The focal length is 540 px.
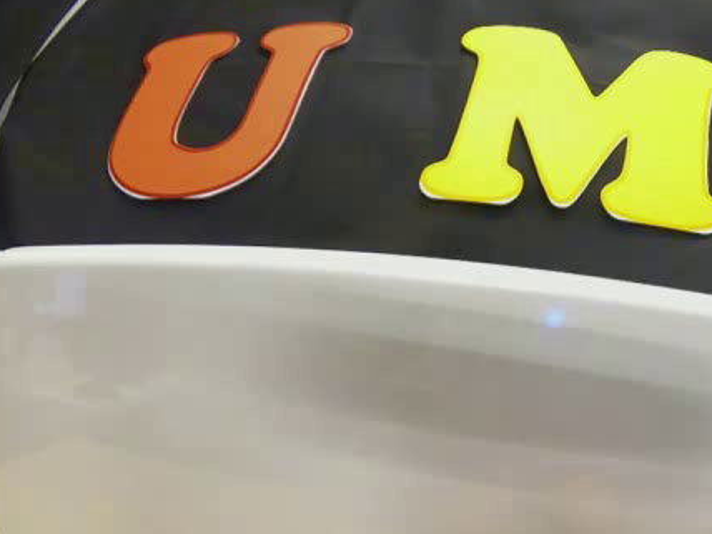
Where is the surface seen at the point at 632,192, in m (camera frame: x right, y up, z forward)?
(0.281, 0.102, 0.510)

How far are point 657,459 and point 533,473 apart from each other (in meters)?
0.031

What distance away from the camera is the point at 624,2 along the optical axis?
1.919ft

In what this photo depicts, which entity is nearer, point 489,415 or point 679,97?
point 489,415

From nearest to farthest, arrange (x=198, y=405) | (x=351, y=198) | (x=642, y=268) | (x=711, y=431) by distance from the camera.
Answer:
(x=711, y=431) → (x=198, y=405) → (x=642, y=268) → (x=351, y=198)

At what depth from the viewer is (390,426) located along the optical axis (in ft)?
0.392

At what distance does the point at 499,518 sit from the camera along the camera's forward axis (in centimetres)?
11.1

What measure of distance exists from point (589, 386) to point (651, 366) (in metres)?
0.016

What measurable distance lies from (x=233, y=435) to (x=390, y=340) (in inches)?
2.04

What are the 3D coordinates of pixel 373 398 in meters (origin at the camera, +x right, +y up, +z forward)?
(0.003, -0.034, 0.121)

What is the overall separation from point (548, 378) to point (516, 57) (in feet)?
1.925

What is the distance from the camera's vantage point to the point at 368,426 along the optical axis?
0.121 m

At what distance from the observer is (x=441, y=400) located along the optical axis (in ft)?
0.381

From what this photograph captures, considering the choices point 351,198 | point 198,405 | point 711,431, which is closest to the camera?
point 711,431

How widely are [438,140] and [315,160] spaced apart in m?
0.137

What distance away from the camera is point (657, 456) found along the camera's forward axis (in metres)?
0.102

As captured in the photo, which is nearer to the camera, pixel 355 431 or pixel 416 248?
pixel 355 431

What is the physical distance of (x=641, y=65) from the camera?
552 mm

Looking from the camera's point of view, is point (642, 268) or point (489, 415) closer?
point (489, 415)

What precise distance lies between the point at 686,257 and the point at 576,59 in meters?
0.311

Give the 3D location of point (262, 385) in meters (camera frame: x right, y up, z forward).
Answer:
(-0.025, -0.031, 0.131)

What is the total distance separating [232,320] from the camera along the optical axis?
136mm

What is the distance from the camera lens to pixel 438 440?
11.6cm
